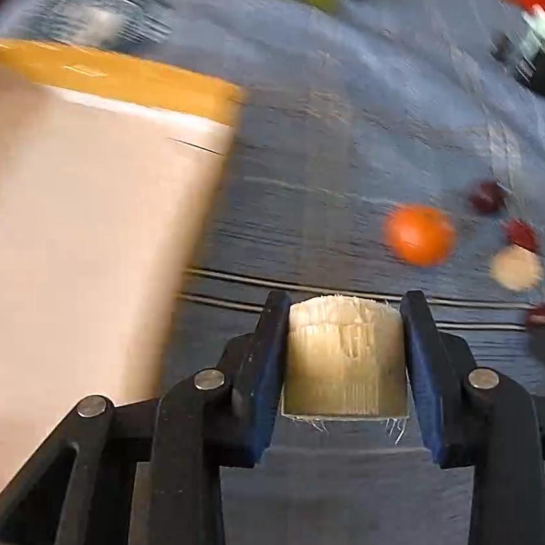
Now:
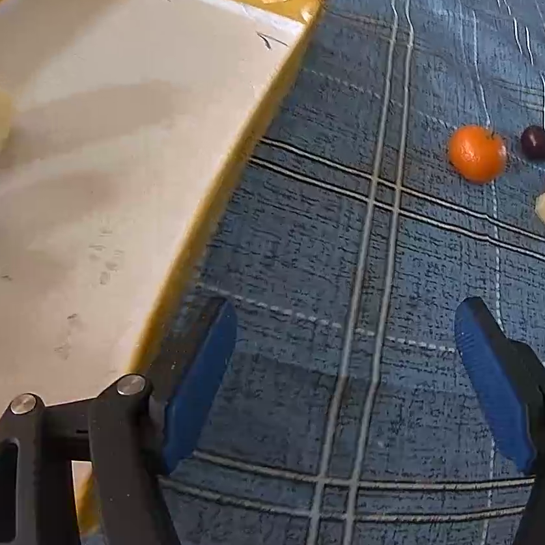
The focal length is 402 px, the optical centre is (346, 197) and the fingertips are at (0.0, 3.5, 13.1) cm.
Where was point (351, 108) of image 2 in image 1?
[282, 211]
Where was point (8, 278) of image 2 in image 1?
out of view
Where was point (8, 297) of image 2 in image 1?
out of view
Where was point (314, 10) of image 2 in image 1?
[226, 108]
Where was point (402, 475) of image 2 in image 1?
out of view
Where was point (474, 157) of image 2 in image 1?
[419, 242]
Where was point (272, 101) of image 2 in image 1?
[195, 223]
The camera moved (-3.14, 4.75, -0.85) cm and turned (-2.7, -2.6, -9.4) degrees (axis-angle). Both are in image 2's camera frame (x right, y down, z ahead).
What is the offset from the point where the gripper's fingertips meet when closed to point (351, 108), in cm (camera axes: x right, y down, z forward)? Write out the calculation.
Match in image 1: (282, 211)
Lens distortion: small
Without the rotation = (282, 211) rotated by (2.7, 2.6, 9.4) degrees = (301, 183)
Disparity in y = 183 − 108 = 75 px
Pixels from centre = 183 − 197 = -14 px
Depth = (focal length × move down − pixels from centre × move ahead) ÷ disparity = (402 × 4.75 − (-14) × (-0.85)) ÷ 75 = (1909.5 − 11.9) ÷ 75 = 1897.6 ÷ 75 = 25.3 cm
Right of the camera = (x − centre x) × depth ÷ focal length = (351 − 346) × 25.3 ÷ 402 = 0.3 cm
Down from the camera = (y − centre y) × depth ÷ focal length = (108 − 197) × 25.3 ÷ 402 = -5.6 cm
From the fingertips = (right, down, depth) − fingertips = (0.3, -5.6, 25.3) − (0.0, 3.5, 13.1) = (0.3, -9.1, 12.2) cm
If I closed now, would that point be between the fingertips? no
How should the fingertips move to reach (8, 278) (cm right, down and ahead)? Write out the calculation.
Match in image 1: out of view, so can't triangulate
Depth by eye ≈ 12.1 cm
Right of the camera ≈ -14.2 cm
Down from the camera ≈ 3.4 cm
From the fingertips = (right, down, depth) − fingertips = (-14.2, 3.4, 12.1) − (0.0, 3.5, 13.1) = (-14.2, -0.1, -1.0) cm
If I closed now, would that point be between the fingertips? no
